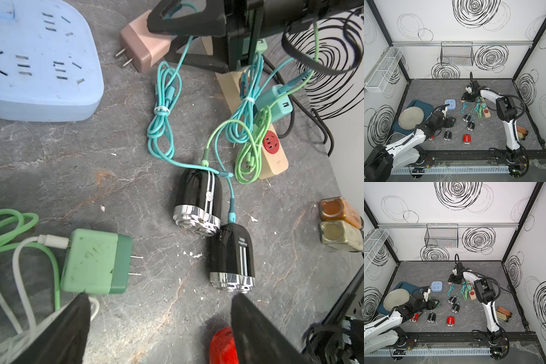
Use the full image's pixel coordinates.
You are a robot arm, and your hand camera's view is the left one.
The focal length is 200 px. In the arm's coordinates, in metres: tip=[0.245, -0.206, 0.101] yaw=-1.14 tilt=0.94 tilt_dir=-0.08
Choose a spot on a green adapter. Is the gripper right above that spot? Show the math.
Green adapter: pixel (95, 266)
Spot straight below the gripper: (110, 283)
Offset right in the image: about -0.012 m
Offset up in the image: about 0.011 m
Image right, in the arm's axes = (cos(yaw), sin(yaw)) = (cos(-1.14), sin(-1.14)) = (0.418, -0.909)
Image up, in the arm's axes = (-sin(yaw), cos(yaw)) = (0.909, 0.418)
Move = offset right * image right + offset up * image up = -0.012 * (0.418, -0.909) + 0.011 * (0.909, 0.418) = (0.005, 0.016) m
Goal = tip + move = (0.245, -0.206) + (0.005, 0.016) = (0.250, -0.190) m
Distance to move = sqrt(0.005^2 + 0.016^2) = 0.017 m
Lined up (within 0.02 m)? 0.017 < 0.02, so yes
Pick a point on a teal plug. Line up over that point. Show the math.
Teal plug: pixel (280, 105)
Spot straight below the gripper: (110, 283)
Offset right in the image: about 0.203 m
Offset up in the image: about 0.198 m
Image right, in the arm's axes = (cos(yaw), sin(yaw)) = (cos(-1.14), sin(-1.14)) = (0.418, -0.909)
Image up, in the arm's axes = (-sin(yaw), cos(yaw)) = (0.909, 0.418)
Move = offset right * image right + offset up * image up = 0.203 * (0.418, -0.909) + 0.198 * (0.909, 0.418) = (0.265, -0.102) m
Goal = tip + move = (0.245, -0.206) + (0.265, -0.102) = (0.510, -0.308) m
Distance to move = sqrt(0.265^2 + (-0.102)^2) = 0.284 m
Lined up already (within 0.02 m)? 0.284 >= 0.02, so no
